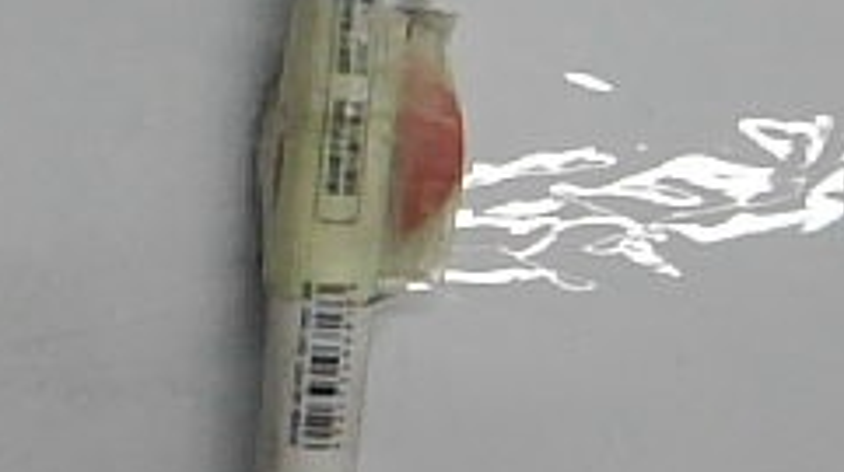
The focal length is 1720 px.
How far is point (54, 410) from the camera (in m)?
0.259
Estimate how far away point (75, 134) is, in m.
0.256
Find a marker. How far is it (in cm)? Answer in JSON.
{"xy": [362, 131], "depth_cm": 23.5}
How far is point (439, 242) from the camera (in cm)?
25.4
